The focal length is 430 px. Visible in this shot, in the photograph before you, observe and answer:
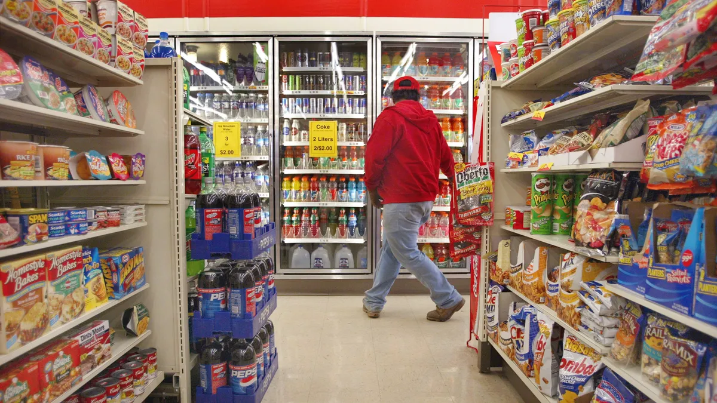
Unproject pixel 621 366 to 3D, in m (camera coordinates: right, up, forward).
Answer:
(0.90, -0.56, 1.46)

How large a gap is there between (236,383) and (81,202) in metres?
1.21

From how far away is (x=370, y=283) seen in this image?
4.39m

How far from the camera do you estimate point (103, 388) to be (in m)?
1.79

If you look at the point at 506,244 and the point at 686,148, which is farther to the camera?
the point at 506,244

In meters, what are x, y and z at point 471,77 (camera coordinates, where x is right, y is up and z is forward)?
(1.15, 1.27, 4.36)

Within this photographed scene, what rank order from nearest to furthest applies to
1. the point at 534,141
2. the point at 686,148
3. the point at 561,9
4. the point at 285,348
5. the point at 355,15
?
the point at 686,148 < the point at 561,9 < the point at 534,141 < the point at 285,348 < the point at 355,15

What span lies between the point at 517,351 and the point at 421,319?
144cm

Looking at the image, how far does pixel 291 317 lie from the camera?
370 cm

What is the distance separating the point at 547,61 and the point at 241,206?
165 centimetres

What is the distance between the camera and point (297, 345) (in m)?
3.10

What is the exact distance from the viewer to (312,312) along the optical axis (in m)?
3.85

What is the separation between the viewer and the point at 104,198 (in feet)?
7.11

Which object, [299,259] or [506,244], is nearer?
[506,244]

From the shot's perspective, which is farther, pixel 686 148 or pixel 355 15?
pixel 355 15

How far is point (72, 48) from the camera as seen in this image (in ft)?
5.24

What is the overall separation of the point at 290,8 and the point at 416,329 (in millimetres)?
3334

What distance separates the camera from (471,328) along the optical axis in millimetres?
3062

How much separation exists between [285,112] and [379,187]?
62.6 inches

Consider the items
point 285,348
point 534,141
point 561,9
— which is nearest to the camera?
point 561,9

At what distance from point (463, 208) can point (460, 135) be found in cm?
208

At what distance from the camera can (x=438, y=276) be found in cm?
348

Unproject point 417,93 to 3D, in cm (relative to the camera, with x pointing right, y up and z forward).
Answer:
(47, 86, 341)
